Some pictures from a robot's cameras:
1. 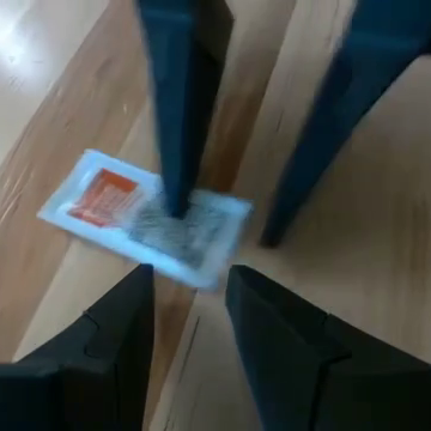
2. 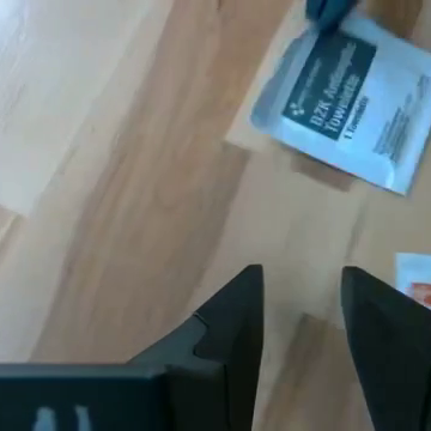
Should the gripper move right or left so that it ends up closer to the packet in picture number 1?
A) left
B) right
A

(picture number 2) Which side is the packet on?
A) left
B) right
B

